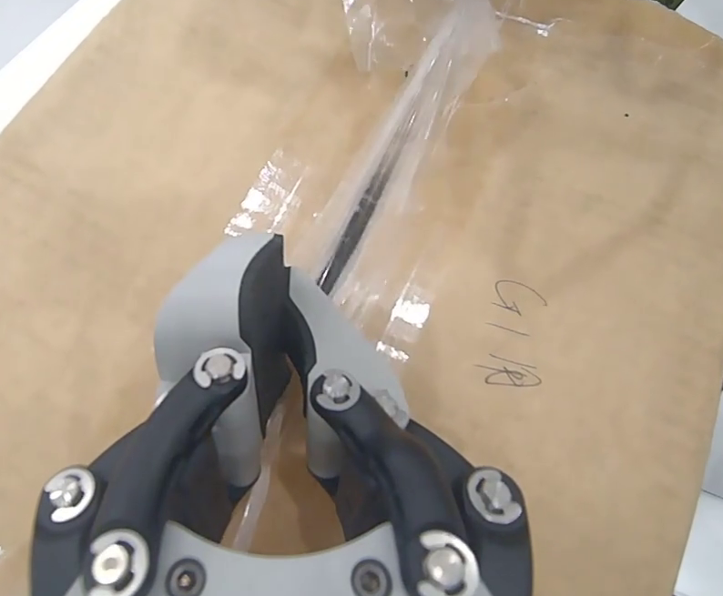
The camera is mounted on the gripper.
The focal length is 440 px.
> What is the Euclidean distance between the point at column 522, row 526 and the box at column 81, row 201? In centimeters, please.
In the real scene, the point at column 522, row 526 and the box at column 81, row 201 are separated by 13.9 centimeters, point to point.
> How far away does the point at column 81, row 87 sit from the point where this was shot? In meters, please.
Looking through the camera, the point at column 81, row 87 is about 0.131 meters away.
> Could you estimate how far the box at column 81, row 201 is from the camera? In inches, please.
From the lens, the box at column 81, row 201 is about 4.8 inches away.
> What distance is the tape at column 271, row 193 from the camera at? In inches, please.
The depth of the tape at column 271, row 193 is 5.3 inches.
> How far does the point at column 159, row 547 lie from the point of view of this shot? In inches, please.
The point at column 159, row 547 sits 2.3 inches from the camera.
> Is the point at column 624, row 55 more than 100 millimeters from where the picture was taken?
Yes.
